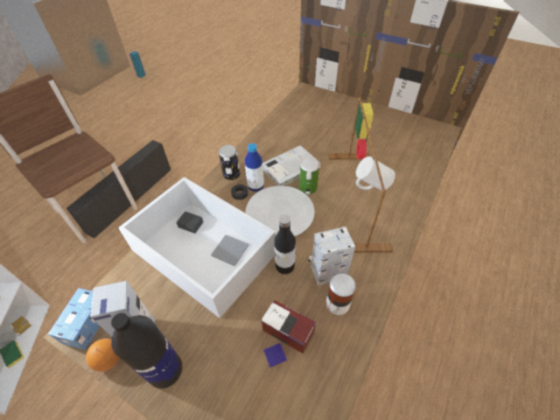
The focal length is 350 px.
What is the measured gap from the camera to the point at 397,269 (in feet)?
3.432

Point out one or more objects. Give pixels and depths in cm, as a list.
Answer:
- can (229,162): 123.0 cm
- bottle (254,169): 118.0 cm
- sponge (360,122): 116.4 cm
- box (190,222): 113.3 cm

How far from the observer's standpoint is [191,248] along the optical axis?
43.41 inches

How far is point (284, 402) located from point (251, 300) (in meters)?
0.277

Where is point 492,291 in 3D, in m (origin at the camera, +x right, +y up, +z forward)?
(1.212, -0.467, 1.972)

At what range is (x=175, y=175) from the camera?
262.5cm

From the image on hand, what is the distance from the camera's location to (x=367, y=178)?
3.330 ft

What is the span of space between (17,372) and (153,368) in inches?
59.38

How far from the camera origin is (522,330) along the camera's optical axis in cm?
182.7

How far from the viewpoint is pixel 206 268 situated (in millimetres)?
1056

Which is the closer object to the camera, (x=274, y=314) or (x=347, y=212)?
(x=274, y=314)

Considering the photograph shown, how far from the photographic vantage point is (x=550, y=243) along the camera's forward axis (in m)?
2.177

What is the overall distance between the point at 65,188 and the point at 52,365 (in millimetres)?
926

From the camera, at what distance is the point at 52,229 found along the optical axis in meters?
2.307

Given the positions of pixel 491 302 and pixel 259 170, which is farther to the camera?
pixel 491 302

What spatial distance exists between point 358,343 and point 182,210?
0.713 metres

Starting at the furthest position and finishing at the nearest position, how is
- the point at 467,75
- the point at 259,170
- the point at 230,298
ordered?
the point at 467,75, the point at 259,170, the point at 230,298

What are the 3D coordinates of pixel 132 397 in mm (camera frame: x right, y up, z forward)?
(-355, -452, 832)
